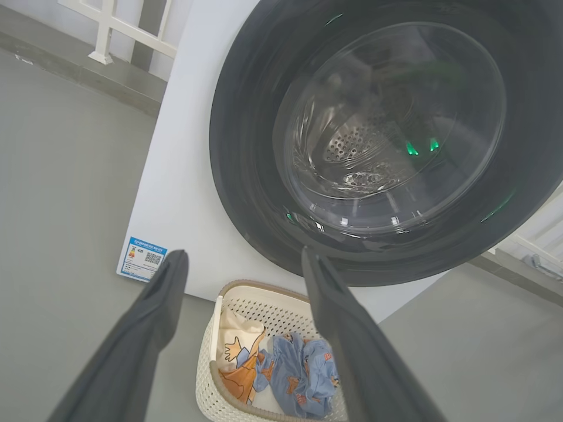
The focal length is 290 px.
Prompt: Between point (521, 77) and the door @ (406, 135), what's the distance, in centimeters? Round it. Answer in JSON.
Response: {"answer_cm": 14}

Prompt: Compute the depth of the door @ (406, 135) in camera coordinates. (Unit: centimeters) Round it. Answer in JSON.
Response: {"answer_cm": 45}

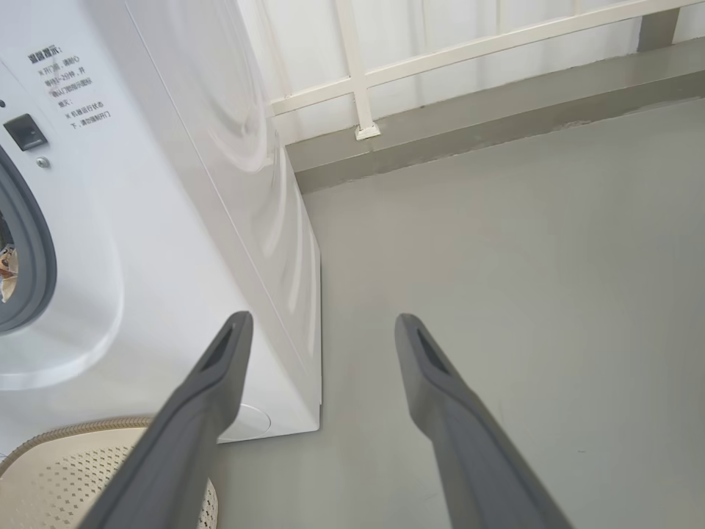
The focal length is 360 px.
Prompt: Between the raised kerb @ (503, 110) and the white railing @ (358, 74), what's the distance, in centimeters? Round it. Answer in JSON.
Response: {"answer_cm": 38}

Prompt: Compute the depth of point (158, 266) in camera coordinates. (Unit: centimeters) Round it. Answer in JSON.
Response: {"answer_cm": 28}

